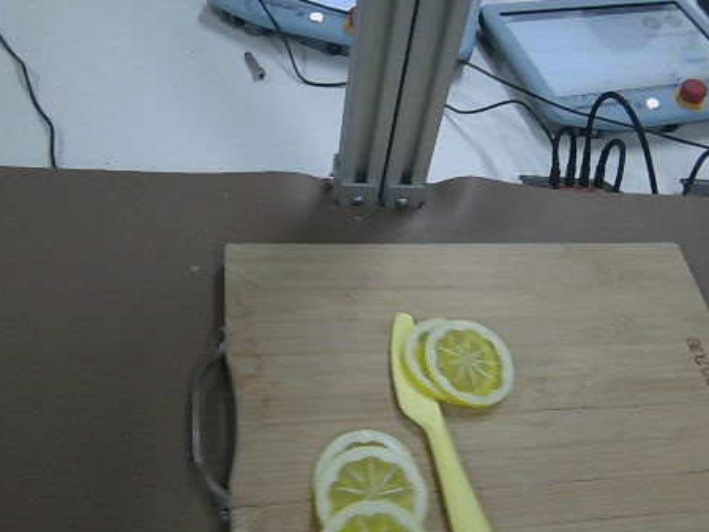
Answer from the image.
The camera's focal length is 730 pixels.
How much distance separates the camera from the point at (302, 355)? 17 inches
Of the point at (302, 5) and the point at (73, 397), which sits deeper in the scene? the point at (302, 5)
Tell me how far into the scene the point at (231, 468) sits, measured from the camera. 16 inches
